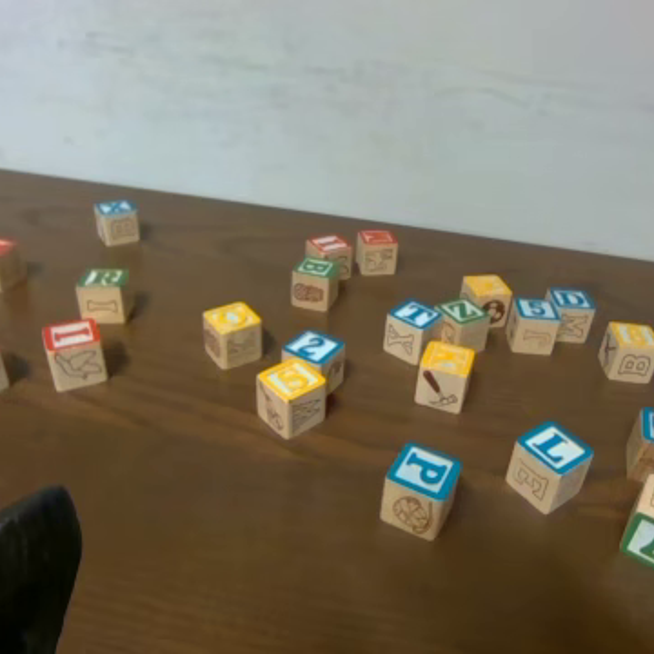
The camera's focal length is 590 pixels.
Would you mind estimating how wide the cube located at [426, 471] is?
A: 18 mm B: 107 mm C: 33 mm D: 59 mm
C: 33 mm
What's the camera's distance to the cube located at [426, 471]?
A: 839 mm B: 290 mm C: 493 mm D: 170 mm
B: 290 mm
